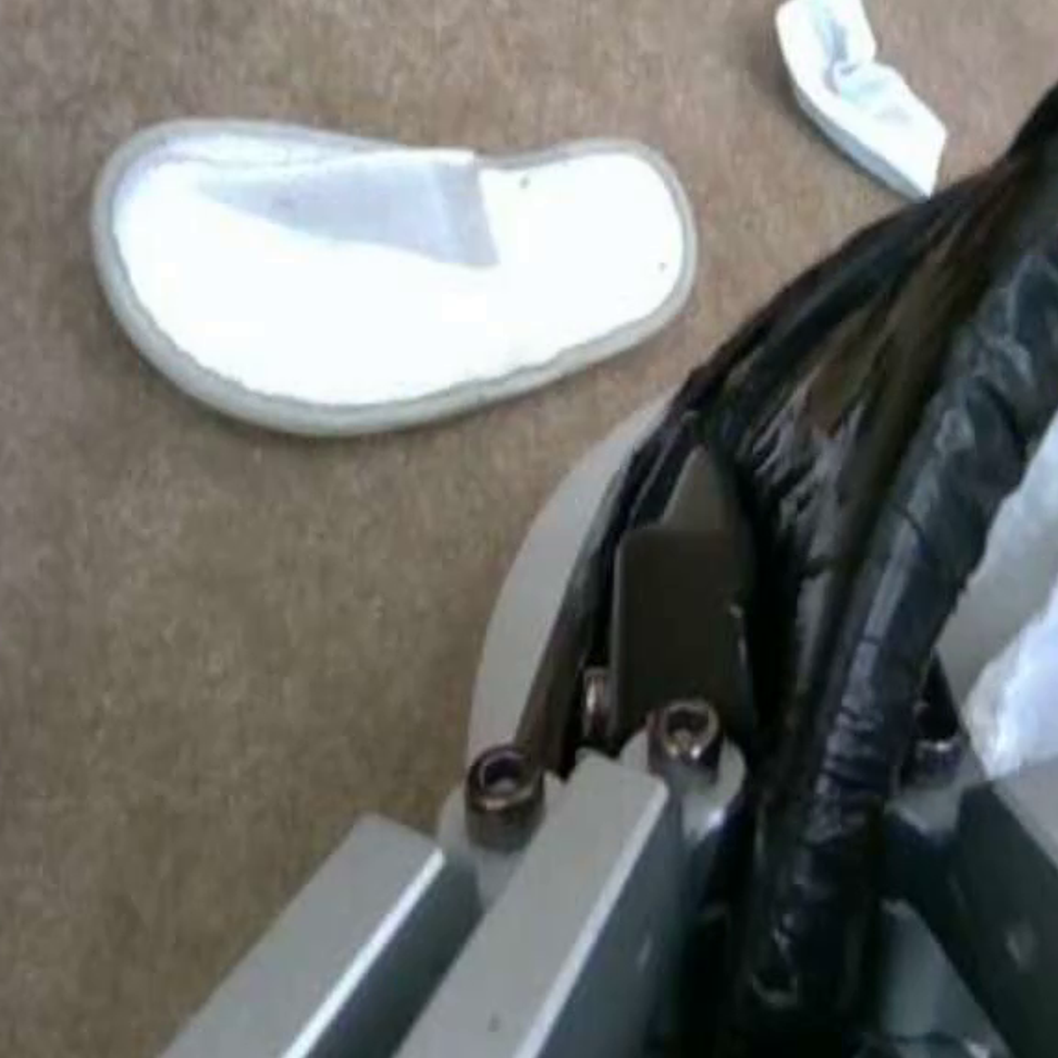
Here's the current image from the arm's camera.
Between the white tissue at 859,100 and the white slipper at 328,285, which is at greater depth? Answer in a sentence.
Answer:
It's the white tissue.
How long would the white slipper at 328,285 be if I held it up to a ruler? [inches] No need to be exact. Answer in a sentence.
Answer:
I make the white slipper at 328,285 about 10 inches.
